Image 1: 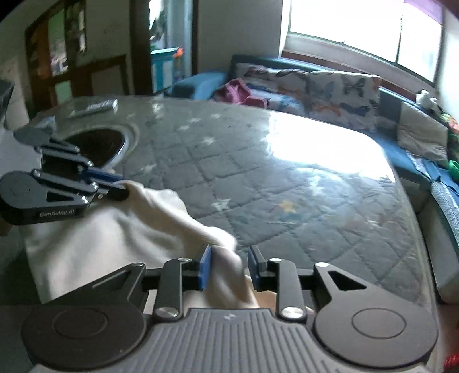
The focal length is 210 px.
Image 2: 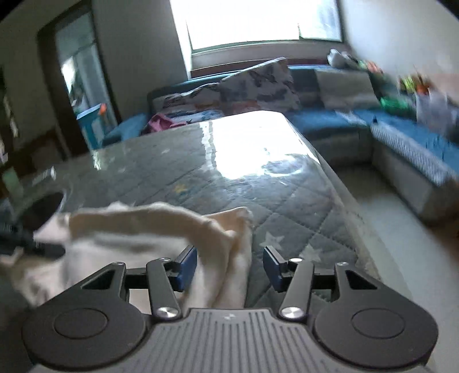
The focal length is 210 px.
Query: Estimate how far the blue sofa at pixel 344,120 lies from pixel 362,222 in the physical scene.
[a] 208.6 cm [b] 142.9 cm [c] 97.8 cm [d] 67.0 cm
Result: [b]
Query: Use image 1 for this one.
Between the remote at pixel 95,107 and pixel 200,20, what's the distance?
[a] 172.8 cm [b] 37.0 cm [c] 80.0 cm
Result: [a]
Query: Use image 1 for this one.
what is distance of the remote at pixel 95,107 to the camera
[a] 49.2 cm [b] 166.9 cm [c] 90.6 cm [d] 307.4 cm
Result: [a]
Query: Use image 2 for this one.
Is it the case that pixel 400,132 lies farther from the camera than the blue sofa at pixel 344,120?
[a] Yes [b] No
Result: [b]
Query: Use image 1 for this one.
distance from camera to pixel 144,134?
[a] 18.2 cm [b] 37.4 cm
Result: [b]
